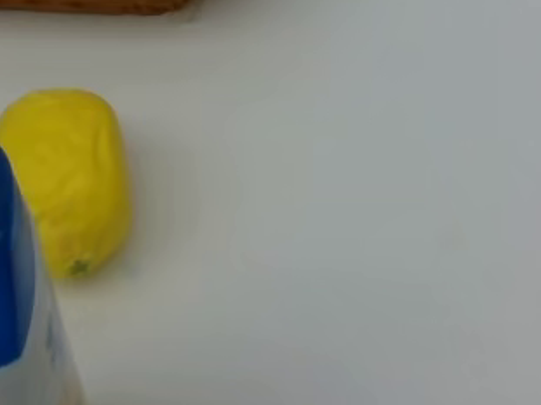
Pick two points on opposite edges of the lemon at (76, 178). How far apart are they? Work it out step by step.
Physical size ~ 7.8 cm
Endpoints: (40, 90), (110, 259)
Size in the image = sqrt((110 - 40)**2 + (259 - 90)**2) = 183 px
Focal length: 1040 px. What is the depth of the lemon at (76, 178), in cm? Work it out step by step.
Depth = focal length * physical size / size in the image = 1040 * 7.8 / 183 = 44.3 cm
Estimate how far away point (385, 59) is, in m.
0.526
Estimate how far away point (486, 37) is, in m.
0.532
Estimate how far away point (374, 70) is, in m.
0.520
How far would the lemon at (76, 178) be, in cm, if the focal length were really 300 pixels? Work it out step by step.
Depth = focal length * physical size / size in the image = 300 * 7.8 / 183 = 12.8 cm
